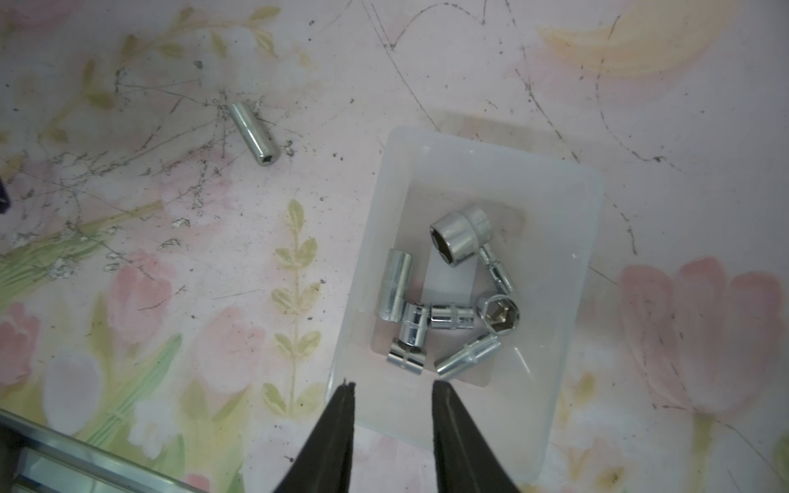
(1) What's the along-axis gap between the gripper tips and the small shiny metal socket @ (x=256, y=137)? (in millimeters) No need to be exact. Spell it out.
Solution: One hundred sixty-four millimetres.
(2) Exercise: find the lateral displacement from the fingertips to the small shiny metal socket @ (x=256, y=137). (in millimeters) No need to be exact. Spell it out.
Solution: One hundred seven millimetres left.
